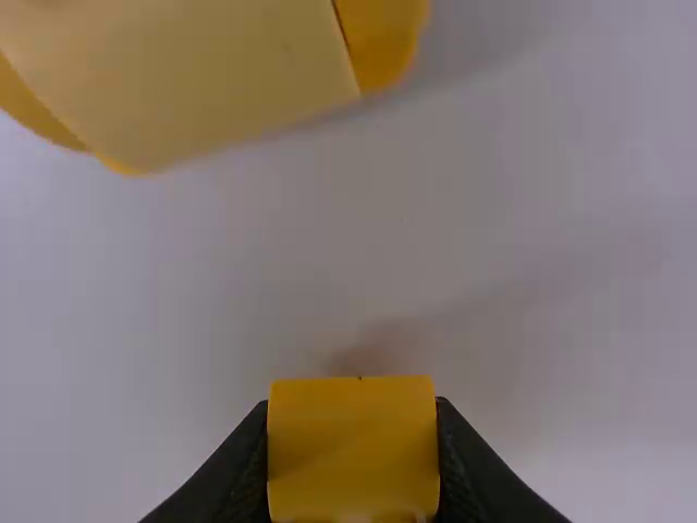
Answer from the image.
The actual distance between the yellow block at (354, 449) and the surface at (109, 98) is close to sixty-eight millimetres.
Straight-line distance, the surface at (260, 27) to the surface at (195, 442): one hundred eleven millimetres.
The surface at (200, 457) has a depth from the camera of one hundred twenty-four millimetres.
Relative to the camera, the yellow block at (354, 449) sits at a depth of seventy-eight millimetres.
The front-to-back separation from the surface at (109, 98) back to the surface at (278, 257) is forty millimetres.
The surface at (363, 227) is at a depth of ninety-two millimetres.
